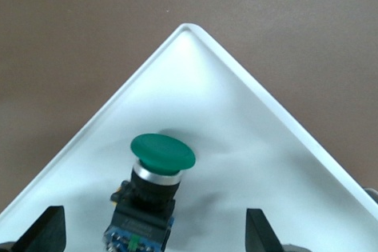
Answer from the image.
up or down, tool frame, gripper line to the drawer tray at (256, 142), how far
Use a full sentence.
Aligning the fingers with the drawer tray at (256, 142), as seen in the wrist camera, takes a vertical move of 2.5 cm up.
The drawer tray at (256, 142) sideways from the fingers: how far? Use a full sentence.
I need to move sideways to line up with the drawer tray at (256, 142), and the move is 6.7 cm right.
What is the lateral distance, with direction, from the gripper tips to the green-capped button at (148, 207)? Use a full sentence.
The side-to-side move that centers the gripper on the green-capped button at (148, 207) is 0.8 cm left.
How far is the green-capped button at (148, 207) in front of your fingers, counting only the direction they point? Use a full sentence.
Along the tool axis, the green-capped button at (148, 207) sits beyond the tool tip by 3.1 cm.
